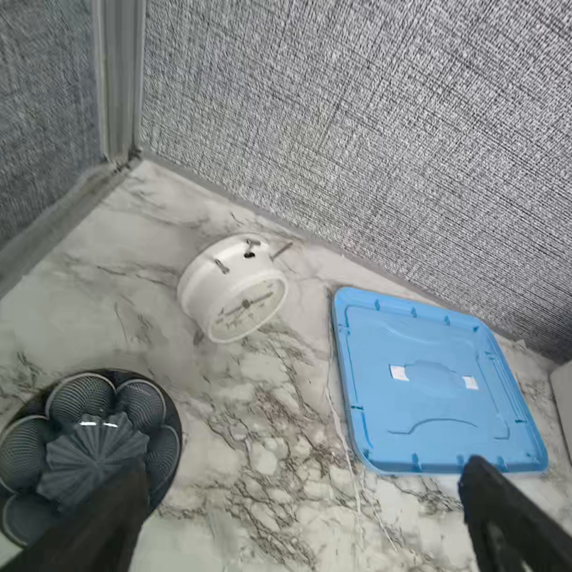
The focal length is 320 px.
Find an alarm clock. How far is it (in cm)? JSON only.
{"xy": [232, 287], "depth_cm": 29.5}
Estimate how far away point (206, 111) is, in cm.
48.7
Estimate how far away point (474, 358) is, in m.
0.54
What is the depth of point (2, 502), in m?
0.20
